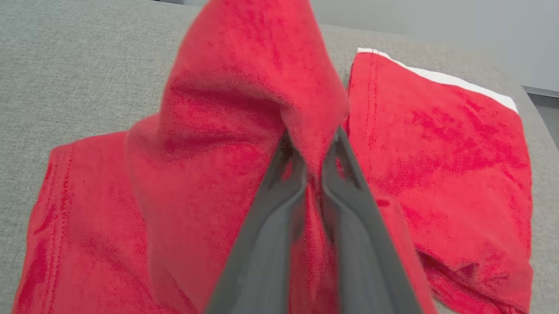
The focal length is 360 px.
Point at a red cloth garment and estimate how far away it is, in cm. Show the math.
Pixel: (435, 128)
Edge pixels: (439, 73), (441, 301)
Span in the image = sqrt((441 - 439)**2 + (301 - 73)**2) = 228 px
Actual span ~ 16.2 cm
Distance = focal length * actual span / span in the image = 360 * 16.2 / 228 = 25.6 cm
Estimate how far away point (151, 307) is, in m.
0.174
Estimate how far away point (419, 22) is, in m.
0.682
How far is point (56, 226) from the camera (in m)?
0.192
